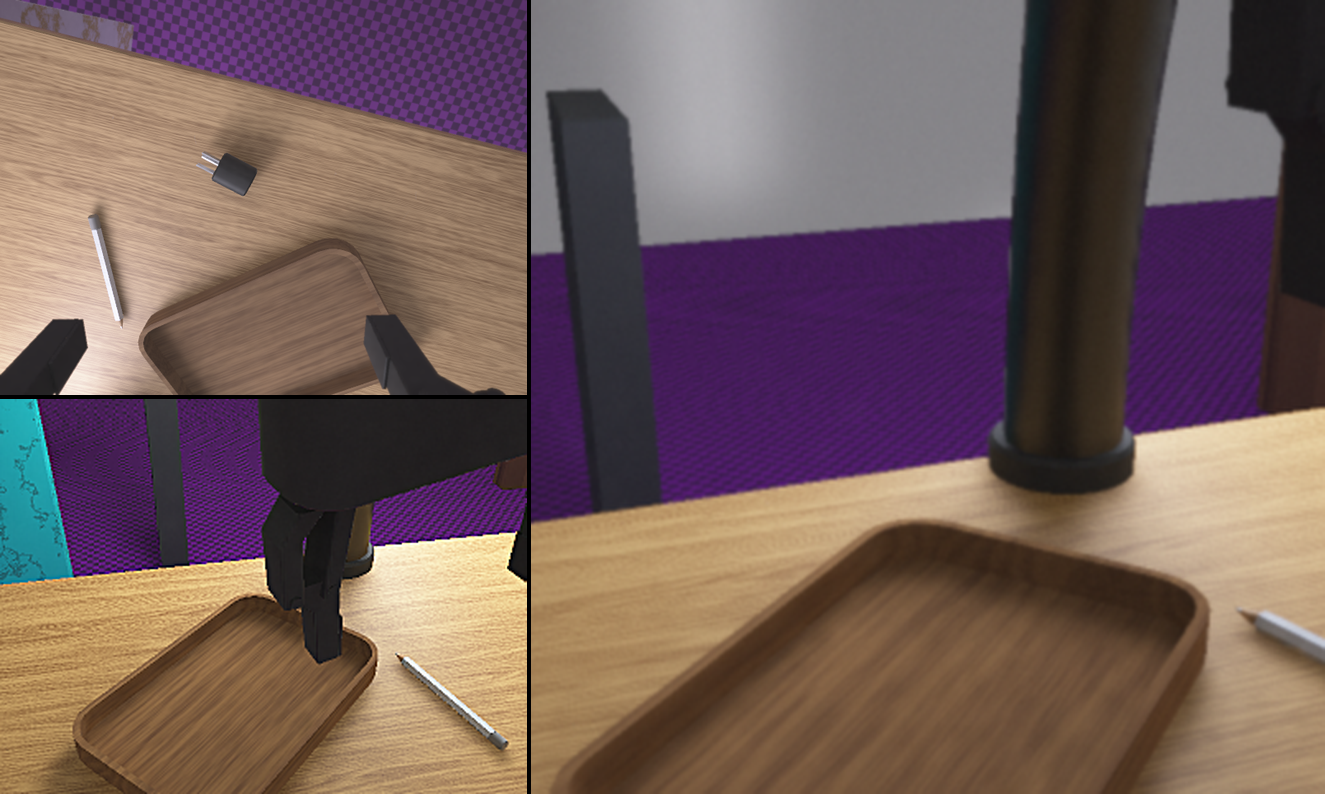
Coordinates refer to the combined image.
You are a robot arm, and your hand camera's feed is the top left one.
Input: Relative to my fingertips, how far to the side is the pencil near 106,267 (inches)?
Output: 5.9 in left
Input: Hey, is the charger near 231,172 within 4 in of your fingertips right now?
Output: No
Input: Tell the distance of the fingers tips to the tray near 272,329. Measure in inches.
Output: Around 12.4 in
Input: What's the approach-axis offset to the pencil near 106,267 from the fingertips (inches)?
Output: Around 10.1 in
